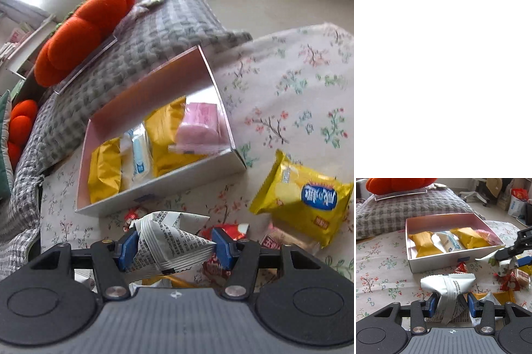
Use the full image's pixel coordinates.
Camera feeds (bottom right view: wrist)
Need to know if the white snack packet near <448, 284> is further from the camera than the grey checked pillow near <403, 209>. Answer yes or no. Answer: no
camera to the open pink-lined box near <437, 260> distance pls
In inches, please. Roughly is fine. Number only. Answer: 10
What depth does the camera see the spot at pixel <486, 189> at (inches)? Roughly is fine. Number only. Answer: 60
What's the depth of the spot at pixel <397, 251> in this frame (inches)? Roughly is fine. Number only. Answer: 12
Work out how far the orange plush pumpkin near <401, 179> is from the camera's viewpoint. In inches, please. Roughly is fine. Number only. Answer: 13
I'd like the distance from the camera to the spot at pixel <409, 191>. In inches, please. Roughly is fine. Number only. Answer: 16
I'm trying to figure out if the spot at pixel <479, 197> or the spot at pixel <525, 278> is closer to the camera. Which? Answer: spot at pixel <525, 278>
